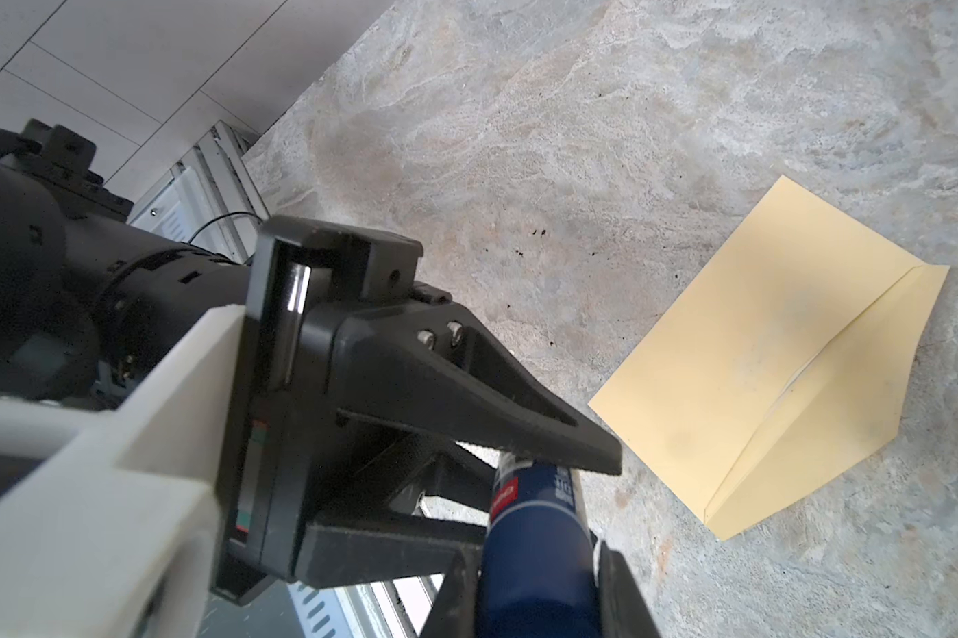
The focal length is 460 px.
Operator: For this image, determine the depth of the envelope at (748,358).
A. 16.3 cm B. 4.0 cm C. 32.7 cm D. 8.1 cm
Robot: C
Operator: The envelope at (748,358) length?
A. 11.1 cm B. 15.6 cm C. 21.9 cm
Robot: C
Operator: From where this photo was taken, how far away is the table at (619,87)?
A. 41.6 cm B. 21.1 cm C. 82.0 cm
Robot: A
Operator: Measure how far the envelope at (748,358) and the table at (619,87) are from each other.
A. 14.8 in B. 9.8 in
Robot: B
